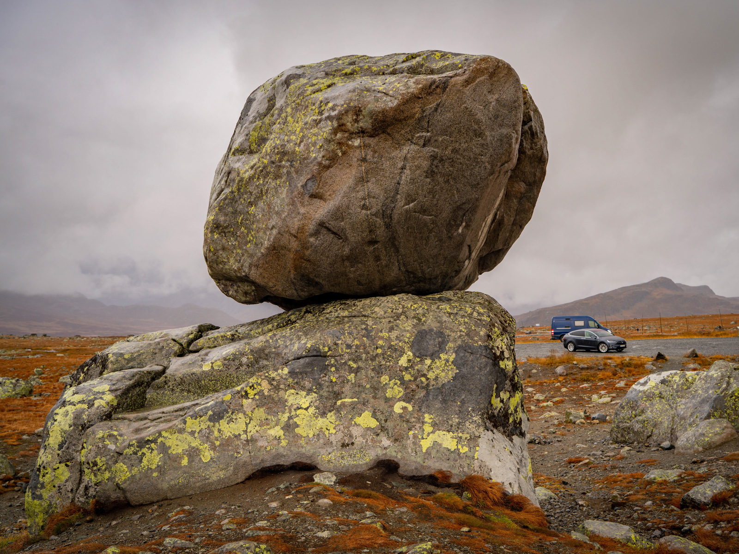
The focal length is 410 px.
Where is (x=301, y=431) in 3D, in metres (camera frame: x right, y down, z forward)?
(-1.20, 2.72, 7.22)

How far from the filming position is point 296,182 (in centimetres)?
831

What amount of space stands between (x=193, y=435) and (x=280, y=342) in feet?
7.30

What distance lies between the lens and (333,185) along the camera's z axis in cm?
812

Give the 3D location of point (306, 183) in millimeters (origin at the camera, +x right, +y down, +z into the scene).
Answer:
(-1262, -1881, 8211)

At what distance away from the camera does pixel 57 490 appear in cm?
685

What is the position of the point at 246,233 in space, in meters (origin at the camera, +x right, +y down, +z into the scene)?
(-2.74, -0.96, 9.12)

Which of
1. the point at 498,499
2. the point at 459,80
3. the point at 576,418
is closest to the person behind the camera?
the point at 498,499

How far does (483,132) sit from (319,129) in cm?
320

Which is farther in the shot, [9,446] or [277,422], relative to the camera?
[9,446]

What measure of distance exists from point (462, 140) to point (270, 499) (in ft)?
23.0

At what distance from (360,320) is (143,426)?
14.2 feet

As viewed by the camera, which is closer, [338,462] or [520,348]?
[338,462]

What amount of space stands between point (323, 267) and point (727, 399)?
10.4 metres

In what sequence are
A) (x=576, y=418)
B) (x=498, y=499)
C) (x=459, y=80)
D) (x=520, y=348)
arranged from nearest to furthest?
(x=498, y=499) → (x=459, y=80) → (x=576, y=418) → (x=520, y=348)

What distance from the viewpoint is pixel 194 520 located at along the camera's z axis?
5.62 metres

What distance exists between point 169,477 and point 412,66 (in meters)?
8.78

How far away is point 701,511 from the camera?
6.54 m

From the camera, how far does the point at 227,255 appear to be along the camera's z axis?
954 centimetres

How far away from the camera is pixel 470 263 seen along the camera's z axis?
10711mm

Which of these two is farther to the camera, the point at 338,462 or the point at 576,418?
the point at 576,418

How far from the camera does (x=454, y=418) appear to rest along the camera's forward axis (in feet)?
23.6

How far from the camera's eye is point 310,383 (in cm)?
757
